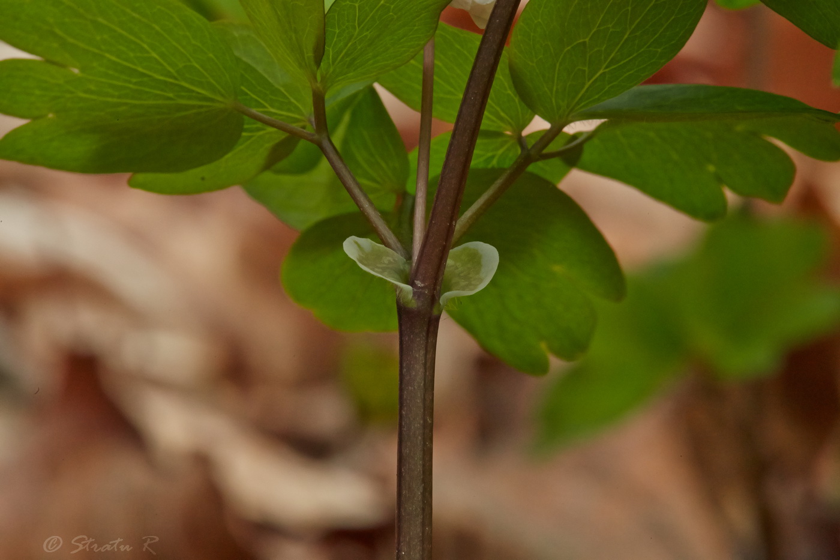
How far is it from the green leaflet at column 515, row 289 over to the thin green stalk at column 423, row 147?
1.4 cm.

